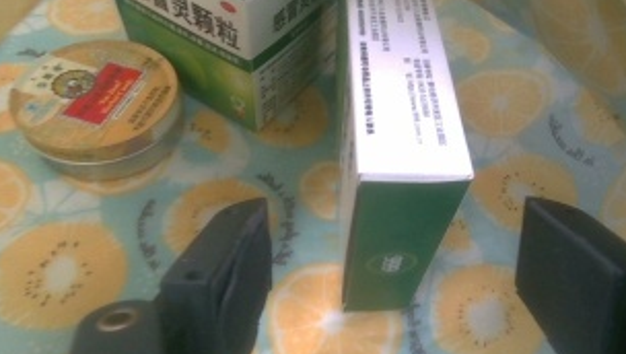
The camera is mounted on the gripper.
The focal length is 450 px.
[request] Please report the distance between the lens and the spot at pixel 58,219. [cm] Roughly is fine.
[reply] 20 cm
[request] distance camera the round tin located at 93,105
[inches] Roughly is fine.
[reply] 8 in
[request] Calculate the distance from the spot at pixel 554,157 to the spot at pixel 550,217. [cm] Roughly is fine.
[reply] 14 cm
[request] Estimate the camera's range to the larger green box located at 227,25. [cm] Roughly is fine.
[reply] 18 cm
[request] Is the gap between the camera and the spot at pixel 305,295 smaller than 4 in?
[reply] nope
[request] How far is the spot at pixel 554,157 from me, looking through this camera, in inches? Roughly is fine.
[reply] 8 in
